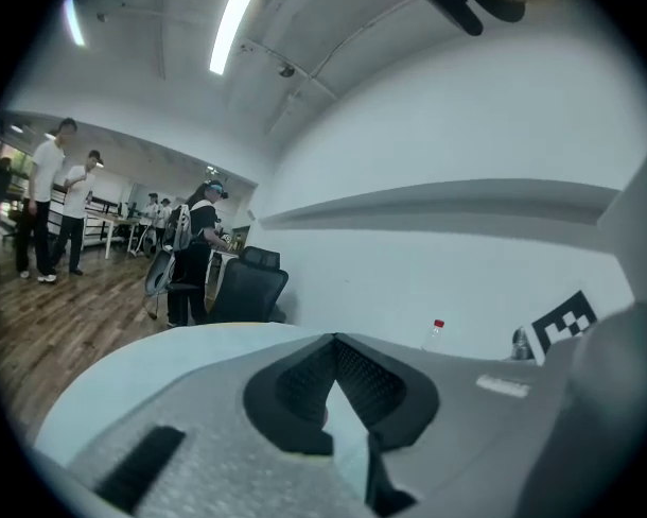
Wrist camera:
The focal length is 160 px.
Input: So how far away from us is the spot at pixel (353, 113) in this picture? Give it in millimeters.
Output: Approximately 1156 mm.
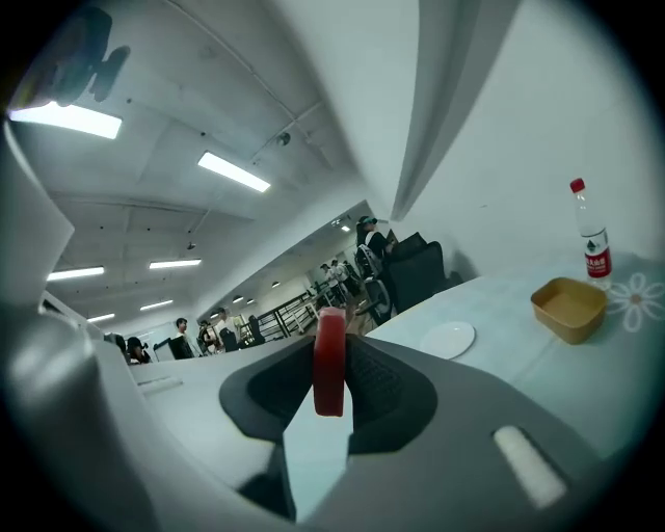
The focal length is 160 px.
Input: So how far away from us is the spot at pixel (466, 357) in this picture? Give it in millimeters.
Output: Approximately 261 mm.
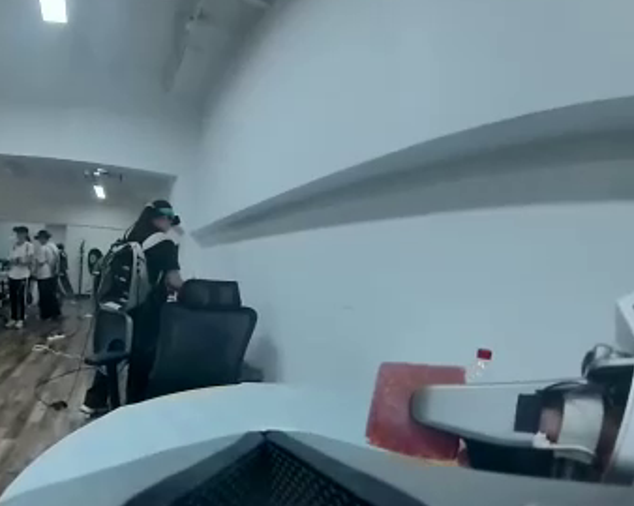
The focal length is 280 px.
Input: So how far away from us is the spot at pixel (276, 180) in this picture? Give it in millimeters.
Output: Approximately 1427 mm.
